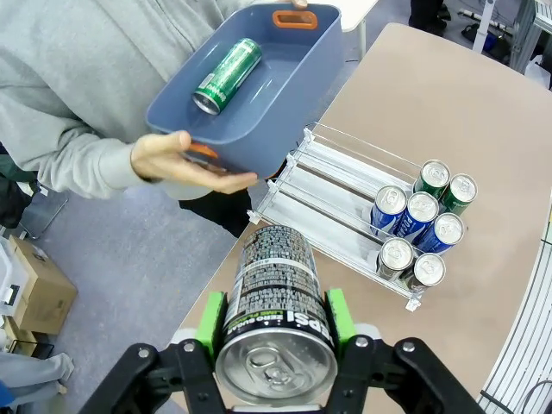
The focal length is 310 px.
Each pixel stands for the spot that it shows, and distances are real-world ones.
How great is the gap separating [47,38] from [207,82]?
0.852 ft

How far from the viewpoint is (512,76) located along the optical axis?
26.03 inches

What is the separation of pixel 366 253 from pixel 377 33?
2125mm

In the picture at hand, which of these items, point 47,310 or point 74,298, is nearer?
point 47,310

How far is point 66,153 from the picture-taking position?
400 mm

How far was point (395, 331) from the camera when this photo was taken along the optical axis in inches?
20.41

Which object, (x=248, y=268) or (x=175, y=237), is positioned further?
(x=175, y=237)

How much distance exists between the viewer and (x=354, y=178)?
2.105 feet

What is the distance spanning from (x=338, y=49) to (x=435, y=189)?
0.271m

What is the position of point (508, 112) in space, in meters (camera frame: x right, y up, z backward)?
(0.606, 0.255, -0.625)

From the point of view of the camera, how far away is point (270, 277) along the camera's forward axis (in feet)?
0.446

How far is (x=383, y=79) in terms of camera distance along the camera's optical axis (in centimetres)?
73.0

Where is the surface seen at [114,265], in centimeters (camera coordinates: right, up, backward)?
(-99.5, -33.9, -169.9)

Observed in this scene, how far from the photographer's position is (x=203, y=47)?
1.460 feet

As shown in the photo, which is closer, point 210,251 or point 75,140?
point 75,140

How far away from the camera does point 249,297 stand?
0.125m

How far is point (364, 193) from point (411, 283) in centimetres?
22.1
